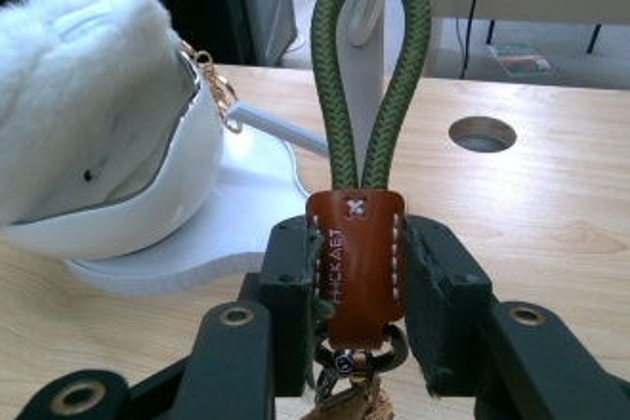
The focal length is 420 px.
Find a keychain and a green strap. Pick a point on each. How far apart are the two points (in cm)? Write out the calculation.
Keychain: pixel (356, 214), depth ≈ 9.8 cm
Green strap: pixel (401, 88), depth ≈ 10.5 cm
Offset in the image plane ≈ 3.5 cm
Depth offset = 10.5 − 9.8 = 0.7 cm
Straight-line distance = √(offset in the image plane² + depth offset²) = √(3.5² + 0.7²) = 3.6 cm
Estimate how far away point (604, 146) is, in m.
0.298
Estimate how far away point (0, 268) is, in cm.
26.0
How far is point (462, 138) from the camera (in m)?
0.331
